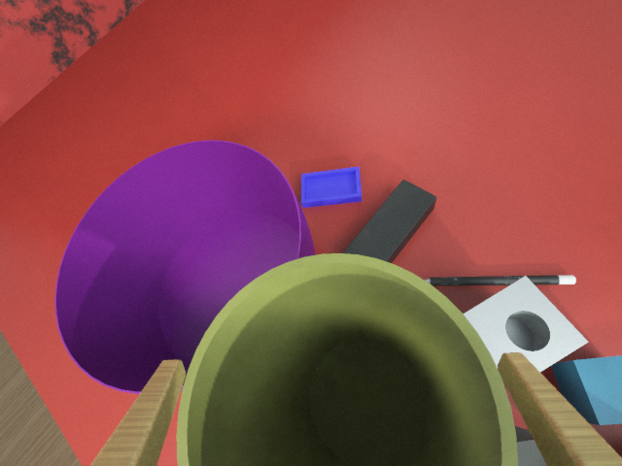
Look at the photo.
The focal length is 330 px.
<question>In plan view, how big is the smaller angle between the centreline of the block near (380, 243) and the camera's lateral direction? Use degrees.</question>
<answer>49</answer>
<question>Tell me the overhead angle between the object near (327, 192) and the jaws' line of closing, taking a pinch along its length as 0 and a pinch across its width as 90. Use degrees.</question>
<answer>1</answer>
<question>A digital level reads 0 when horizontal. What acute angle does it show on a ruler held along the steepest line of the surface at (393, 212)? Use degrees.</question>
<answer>0</answer>
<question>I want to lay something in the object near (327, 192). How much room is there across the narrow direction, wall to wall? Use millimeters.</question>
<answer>34</answer>
